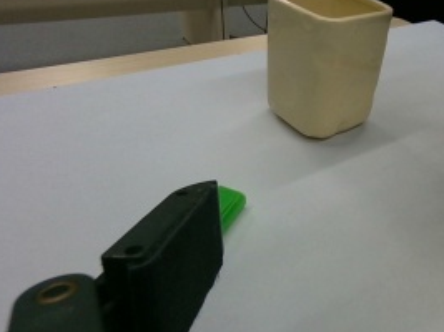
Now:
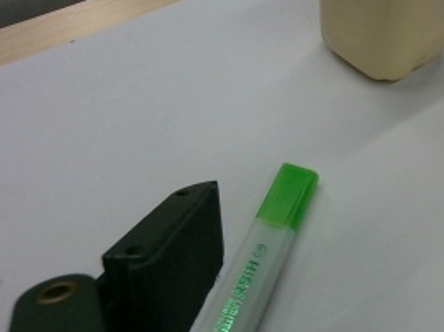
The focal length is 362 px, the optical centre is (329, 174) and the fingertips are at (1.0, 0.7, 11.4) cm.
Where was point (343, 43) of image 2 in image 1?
[283, 107]
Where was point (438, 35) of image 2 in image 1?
[357, 108]
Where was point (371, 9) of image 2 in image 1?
[302, 78]
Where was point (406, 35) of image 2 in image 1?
[328, 100]
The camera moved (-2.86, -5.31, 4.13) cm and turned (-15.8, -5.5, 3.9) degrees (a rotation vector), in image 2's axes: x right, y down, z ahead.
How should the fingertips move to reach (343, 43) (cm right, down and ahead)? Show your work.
In image 1: (283, 107)
Lens distortion: small
Without the rotation = (283, 107) rotated by (15.8, 5.5, -3.9) degrees = (307, -1)
Shift in y = -1 - 43 = -44 px
Pixels from centre = -1 - 174 = -175 px
Depth = (focal length × move down - pixels from centre × move ahead) / shift = (362 × (-5.31) - (-175) × 4.13) / (-44) = (-1922.22 - (-722.75)) / (-44) = -1199.47 / (-44) = 27.3 cm
Right of the camera = (x - centre x) × depth / focal length = (343 - 329) × 27.3 / 362 = 1.1 cm
Down from the camera = (y - centre y) × depth / focal length = (43 - 174) × 27.3 / 362 = -9.9 cm
Offset = (right, down, depth) - fingertips = (1.1, -9.9, 27.3) - (1.0, 0.7, 11.4) = (0.1, -10.6, 15.9) cm
If I closed now, would that point be between the fingertips? no
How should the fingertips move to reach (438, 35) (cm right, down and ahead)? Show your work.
In image 1: (357, 108)
Lens distortion: small
Without the rotation = (357, 108) rotated by (15.8, 5.5, -3.9) degrees = (388, -8)
Shift in x = 388 - 438 = -50 px
Pixels from centre = 388 - 329 = 59 px
Depth = (focal length × move right - pixels from centre × move ahead) / shift = (362 × (-2.86) - 59 × 4.13) / (-50) = (-1035.32 - 243.67) / (-50) = -1278.99 / (-50) = 25.6 cm
Right of the camera = (x - centre x) × depth / focal length = (438 - 329) × 25.6 / 362 = 7.7 cm
Down from the camera = (y - centre y) × depth / focal length = (35 - 174) × 25.6 / 362 = -9.8 cm
Offset = (right, down, depth) - fingertips = (7.7, -9.8, 25.6) - (1.0, 0.7, 11.4) = (6.7, -10.5, 14.2) cm
If I closed now, would that point be between the fingertips? no
